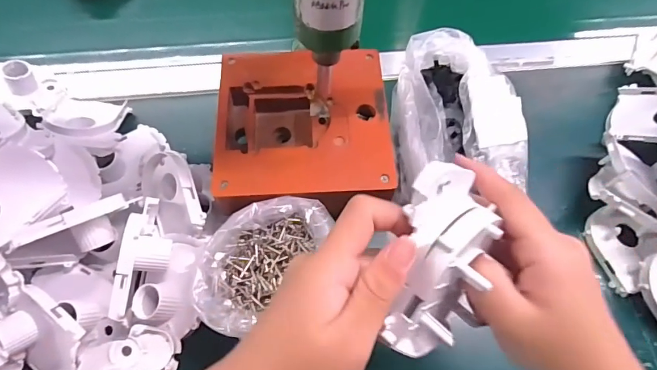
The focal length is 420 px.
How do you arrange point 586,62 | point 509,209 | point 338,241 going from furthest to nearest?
point 586,62 > point 509,209 > point 338,241

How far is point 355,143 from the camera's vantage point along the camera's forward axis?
0.364m

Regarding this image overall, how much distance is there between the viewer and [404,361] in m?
0.350

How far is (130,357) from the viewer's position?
0.322m

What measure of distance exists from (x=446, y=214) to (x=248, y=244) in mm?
169

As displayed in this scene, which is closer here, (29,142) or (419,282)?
(419,282)

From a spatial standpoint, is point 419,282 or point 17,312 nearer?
point 419,282

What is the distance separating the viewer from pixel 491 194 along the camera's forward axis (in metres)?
0.227

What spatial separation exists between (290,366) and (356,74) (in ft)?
0.916

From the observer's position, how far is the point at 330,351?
178 mm

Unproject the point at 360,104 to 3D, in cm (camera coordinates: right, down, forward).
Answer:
(2.9, -7.2, 38.0)

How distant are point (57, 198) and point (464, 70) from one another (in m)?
0.402

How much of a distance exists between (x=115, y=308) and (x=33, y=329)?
0.255 ft

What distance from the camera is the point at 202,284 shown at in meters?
0.297

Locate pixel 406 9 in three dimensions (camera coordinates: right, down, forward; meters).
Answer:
(0.190, -0.426, 1.028)

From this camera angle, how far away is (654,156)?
0.427 meters

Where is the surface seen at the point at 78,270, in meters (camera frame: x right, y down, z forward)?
(-0.209, 0.071, 0.352)

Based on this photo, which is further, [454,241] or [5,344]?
[5,344]

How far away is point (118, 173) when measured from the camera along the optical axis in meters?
0.404

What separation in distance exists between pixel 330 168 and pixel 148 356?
0.205 meters

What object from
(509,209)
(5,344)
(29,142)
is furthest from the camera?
(29,142)

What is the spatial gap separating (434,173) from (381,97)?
0.646ft

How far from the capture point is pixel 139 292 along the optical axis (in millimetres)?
333
